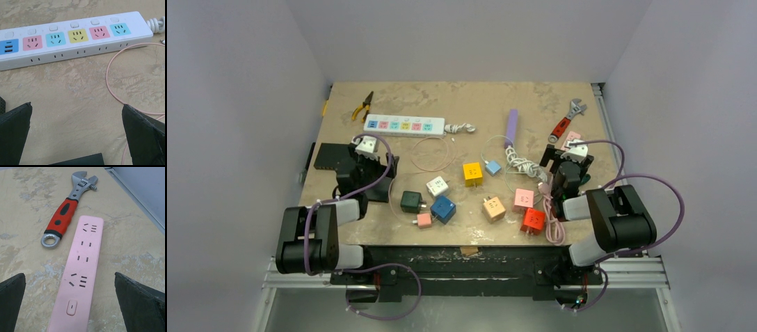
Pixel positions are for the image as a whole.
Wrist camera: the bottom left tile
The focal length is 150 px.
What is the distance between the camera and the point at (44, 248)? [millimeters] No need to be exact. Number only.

260

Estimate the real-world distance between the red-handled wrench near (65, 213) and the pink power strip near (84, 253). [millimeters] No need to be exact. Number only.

106

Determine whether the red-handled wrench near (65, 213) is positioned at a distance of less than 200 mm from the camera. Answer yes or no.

No.

